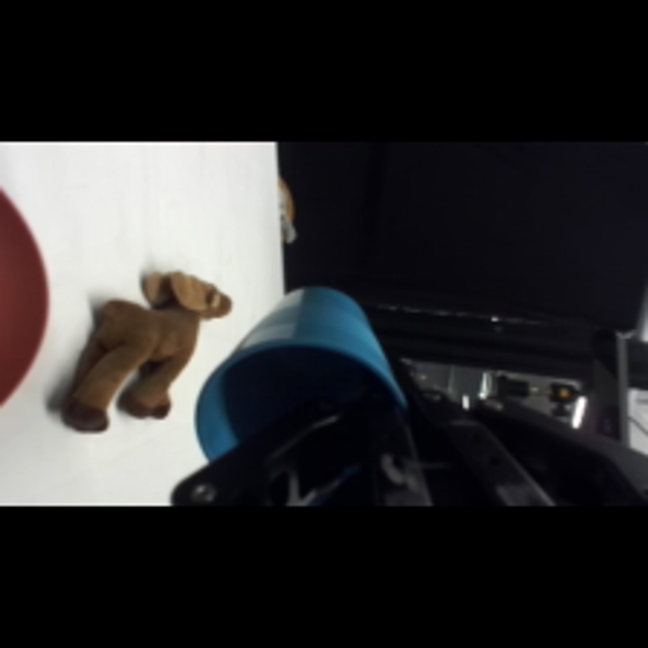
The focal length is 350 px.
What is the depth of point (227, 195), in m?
0.529
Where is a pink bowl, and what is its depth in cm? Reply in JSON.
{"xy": [15, 322], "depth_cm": 21.9}
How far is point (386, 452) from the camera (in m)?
0.085
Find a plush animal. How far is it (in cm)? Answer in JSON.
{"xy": [146, 348], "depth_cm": 34.2}
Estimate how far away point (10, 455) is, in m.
0.272
